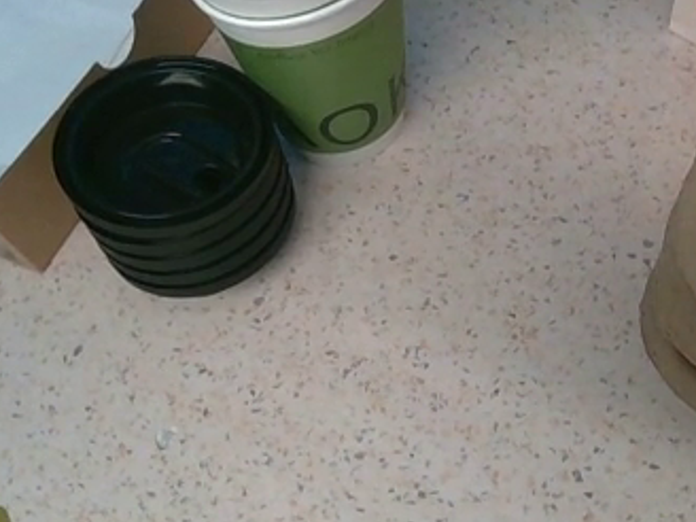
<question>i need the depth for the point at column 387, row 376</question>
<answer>0.345 m</answer>
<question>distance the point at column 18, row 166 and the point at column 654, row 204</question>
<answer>0.279 m</answer>
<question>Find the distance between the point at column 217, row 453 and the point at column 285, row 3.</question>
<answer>0.179 m</answer>
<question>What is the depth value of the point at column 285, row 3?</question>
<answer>0.290 m</answer>
